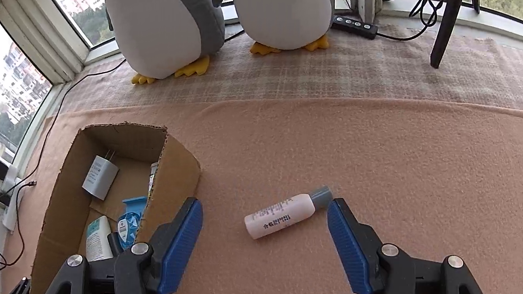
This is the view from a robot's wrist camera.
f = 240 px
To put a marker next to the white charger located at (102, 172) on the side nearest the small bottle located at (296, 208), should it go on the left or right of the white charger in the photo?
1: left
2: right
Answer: 2
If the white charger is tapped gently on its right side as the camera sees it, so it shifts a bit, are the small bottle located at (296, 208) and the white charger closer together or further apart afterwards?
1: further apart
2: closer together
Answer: 1
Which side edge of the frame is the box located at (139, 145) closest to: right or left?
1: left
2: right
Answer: 1
